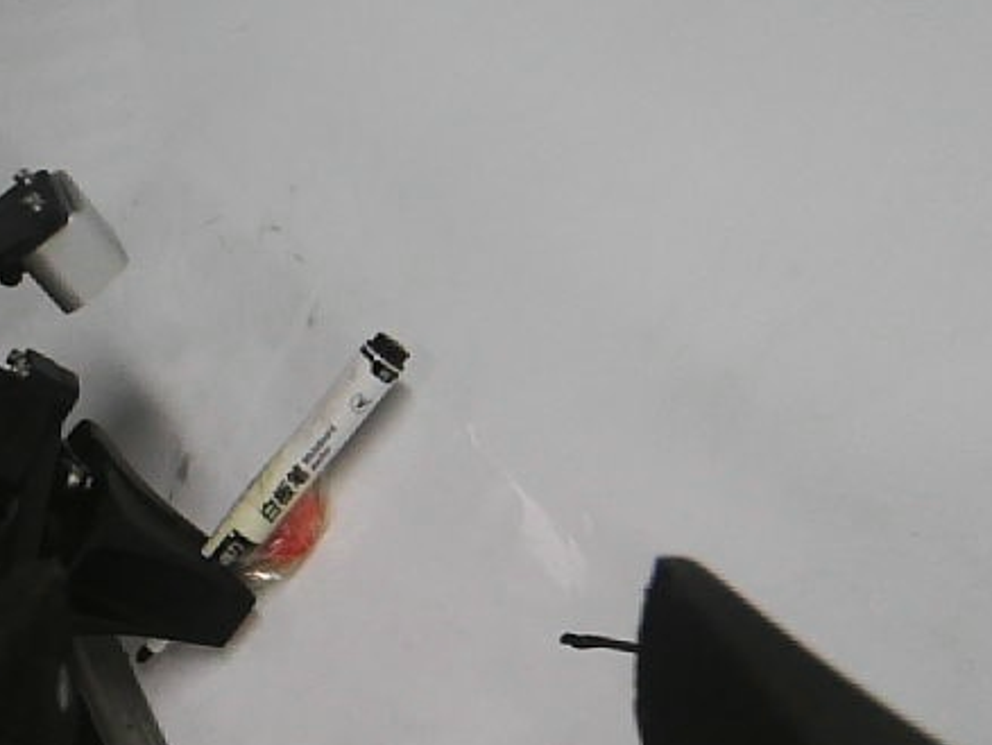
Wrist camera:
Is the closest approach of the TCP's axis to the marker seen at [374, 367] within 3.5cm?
no
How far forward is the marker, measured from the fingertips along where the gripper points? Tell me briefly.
Approximately 24.0cm.
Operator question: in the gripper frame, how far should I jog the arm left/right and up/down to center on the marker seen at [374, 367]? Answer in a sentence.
The gripper should go 0.4cm to the right and 6.6cm down.
